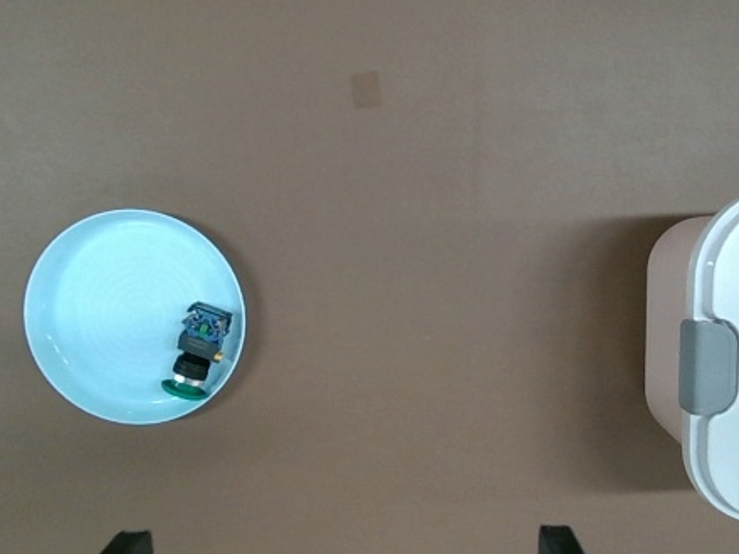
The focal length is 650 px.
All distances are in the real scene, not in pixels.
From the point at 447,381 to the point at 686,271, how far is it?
0.747ft

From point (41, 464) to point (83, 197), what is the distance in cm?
24.3

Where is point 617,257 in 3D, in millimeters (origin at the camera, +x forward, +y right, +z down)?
(568, 219, -17)

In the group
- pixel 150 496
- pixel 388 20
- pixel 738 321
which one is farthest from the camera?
pixel 150 496

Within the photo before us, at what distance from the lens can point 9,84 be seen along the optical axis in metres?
0.55

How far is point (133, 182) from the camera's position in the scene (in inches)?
22.07

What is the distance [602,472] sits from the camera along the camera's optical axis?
589 millimetres

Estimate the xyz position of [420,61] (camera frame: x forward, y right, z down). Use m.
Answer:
(0.550, 0.043, -0.181)

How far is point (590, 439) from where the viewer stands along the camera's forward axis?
586 millimetres

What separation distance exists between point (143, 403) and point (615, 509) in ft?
1.45

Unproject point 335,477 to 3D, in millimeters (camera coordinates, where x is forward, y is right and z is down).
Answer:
(589, -31, 183)

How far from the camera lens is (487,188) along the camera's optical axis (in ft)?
1.84

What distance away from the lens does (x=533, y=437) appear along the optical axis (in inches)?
23.07

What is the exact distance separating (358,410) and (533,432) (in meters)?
0.16

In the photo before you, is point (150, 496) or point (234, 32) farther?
point (150, 496)

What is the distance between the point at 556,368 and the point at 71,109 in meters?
0.47

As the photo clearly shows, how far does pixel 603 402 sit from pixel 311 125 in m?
0.36

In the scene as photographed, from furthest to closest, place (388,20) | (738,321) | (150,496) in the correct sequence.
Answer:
(150,496)
(388,20)
(738,321)

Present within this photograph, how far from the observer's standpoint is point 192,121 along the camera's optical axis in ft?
1.82

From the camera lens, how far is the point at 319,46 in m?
0.55

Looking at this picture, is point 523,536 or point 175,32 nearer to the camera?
point 175,32

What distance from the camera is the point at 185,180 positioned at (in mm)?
561

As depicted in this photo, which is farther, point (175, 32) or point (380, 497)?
point (380, 497)
